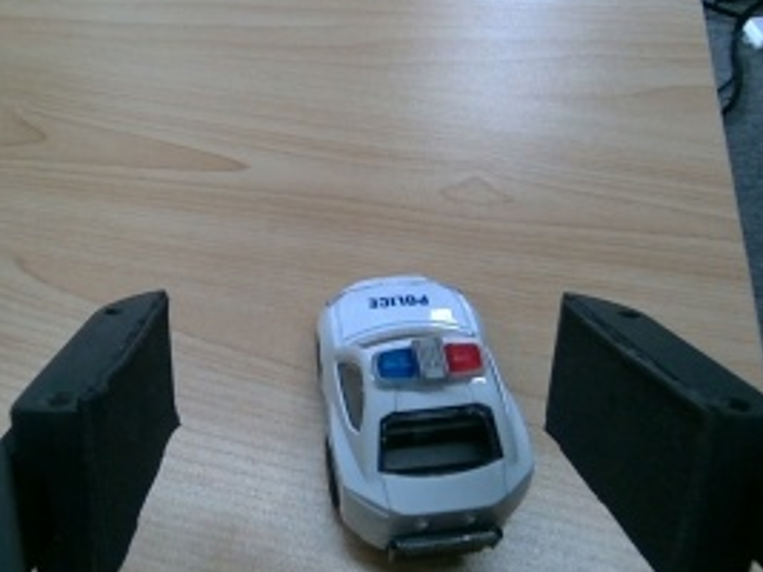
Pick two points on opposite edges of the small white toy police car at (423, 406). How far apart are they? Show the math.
True size ≈ 6.4 cm
Edge pixels: (410, 278), (439, 554)
Size in pixels = √((439 − 410)² + (554 − 278)²) = 278 px
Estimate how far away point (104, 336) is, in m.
0.09
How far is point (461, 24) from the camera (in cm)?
23.7
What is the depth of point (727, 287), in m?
0.17
